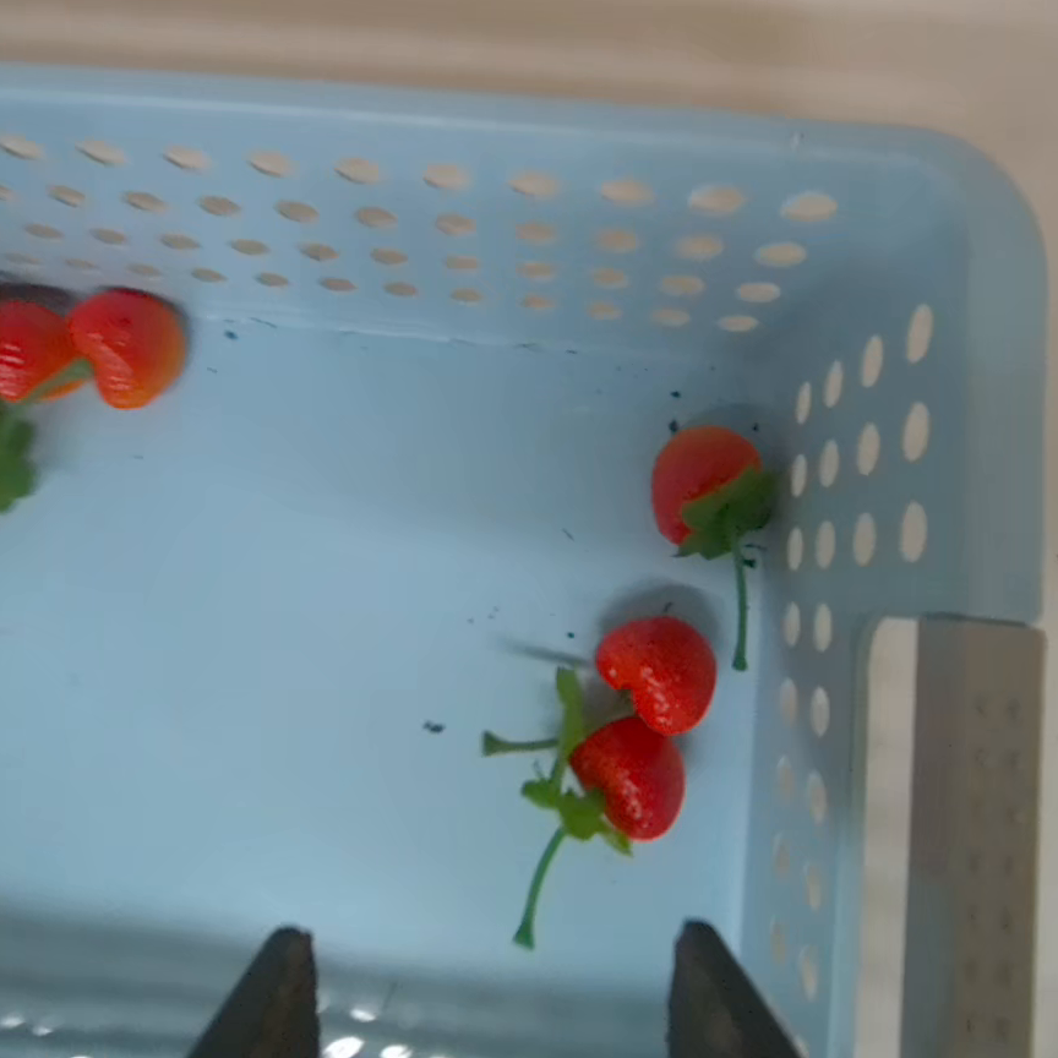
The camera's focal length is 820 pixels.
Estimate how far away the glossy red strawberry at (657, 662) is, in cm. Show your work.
Physical span: about 2.6 cm
Edges: (622, 625), (705, 713)
Span in the image = sqrt((705 - 622)^2 + (713 - 625)^2) = 121 px
Depth = focal length * physical span / span in the image = 820 * 2.6 / 121 = 17.6 cm
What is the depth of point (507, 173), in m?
0.143
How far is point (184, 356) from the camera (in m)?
0.216
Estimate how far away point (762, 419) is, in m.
0.203
